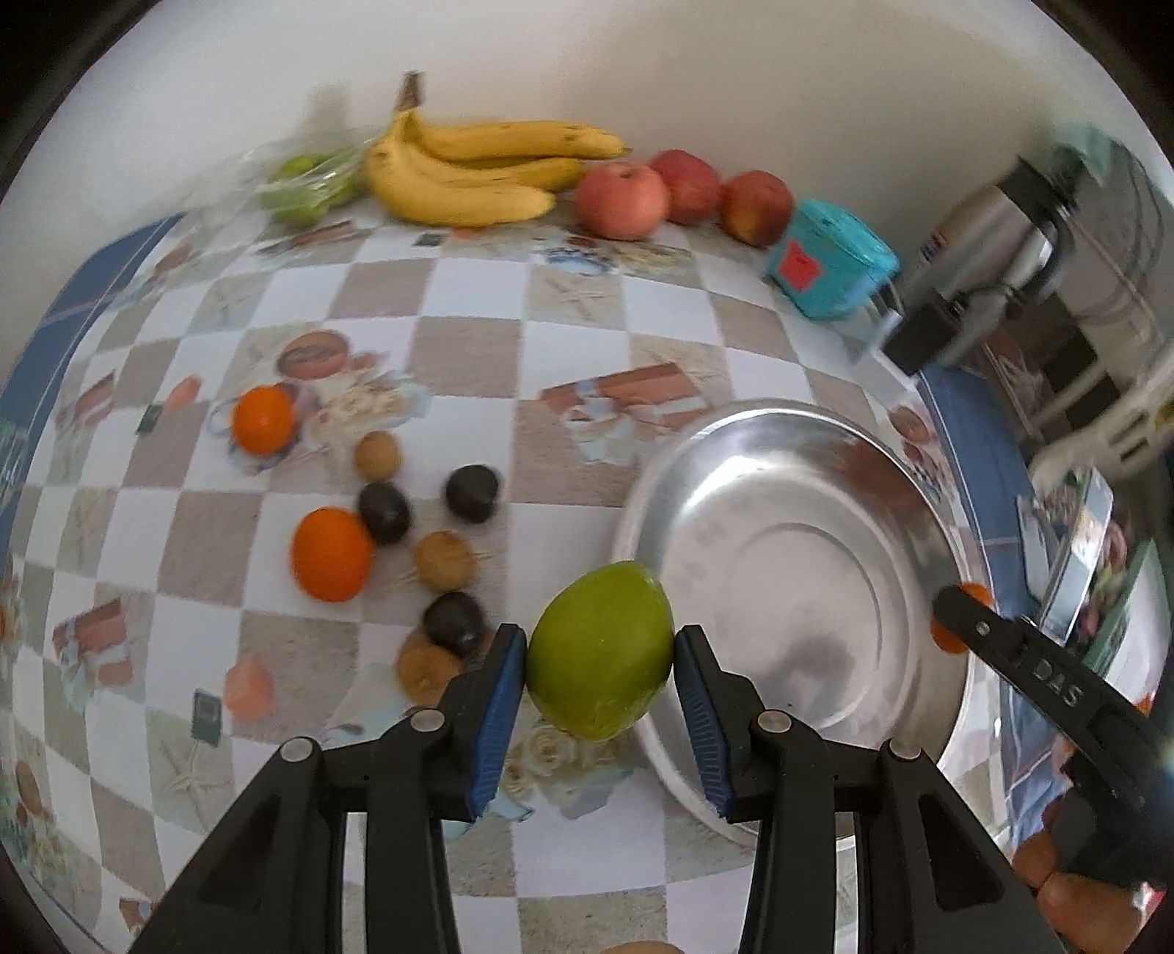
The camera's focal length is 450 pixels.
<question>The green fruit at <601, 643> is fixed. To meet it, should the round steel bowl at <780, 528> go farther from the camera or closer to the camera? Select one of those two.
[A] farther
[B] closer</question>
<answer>[B] closer</answer>
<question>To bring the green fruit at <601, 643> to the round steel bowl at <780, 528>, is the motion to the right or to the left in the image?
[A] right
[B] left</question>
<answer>[A] right</answer>
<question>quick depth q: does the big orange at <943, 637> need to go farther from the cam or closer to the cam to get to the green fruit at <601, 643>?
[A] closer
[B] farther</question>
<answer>[A] closer</answer>
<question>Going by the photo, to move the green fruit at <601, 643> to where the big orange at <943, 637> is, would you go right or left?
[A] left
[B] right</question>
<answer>[B] right</answer>
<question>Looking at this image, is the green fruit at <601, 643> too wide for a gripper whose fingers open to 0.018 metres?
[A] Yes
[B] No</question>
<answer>[A] Yes</answer>
